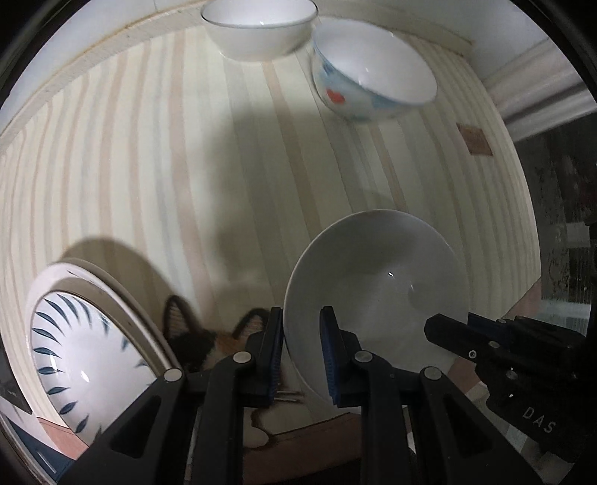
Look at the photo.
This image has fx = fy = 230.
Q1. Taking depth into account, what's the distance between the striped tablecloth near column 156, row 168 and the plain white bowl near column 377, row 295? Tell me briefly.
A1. I get 20.5 centimetres.

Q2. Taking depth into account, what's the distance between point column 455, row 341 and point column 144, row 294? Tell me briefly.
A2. I get 22.8 centimetres.

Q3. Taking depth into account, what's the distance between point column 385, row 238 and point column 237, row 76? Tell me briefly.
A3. I get 20.5 centimetres.

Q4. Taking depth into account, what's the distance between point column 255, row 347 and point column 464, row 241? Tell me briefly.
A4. I get 24.8 centimetres.

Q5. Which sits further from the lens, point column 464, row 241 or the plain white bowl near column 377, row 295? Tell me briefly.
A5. It would be point column 464, row 241.

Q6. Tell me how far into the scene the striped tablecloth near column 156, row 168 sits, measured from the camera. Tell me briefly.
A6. About 16.0 centimetres from the camera.

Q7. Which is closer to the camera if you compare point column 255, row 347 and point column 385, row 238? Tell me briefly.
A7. Point column 255, row 347.

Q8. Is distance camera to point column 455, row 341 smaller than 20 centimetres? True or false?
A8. true

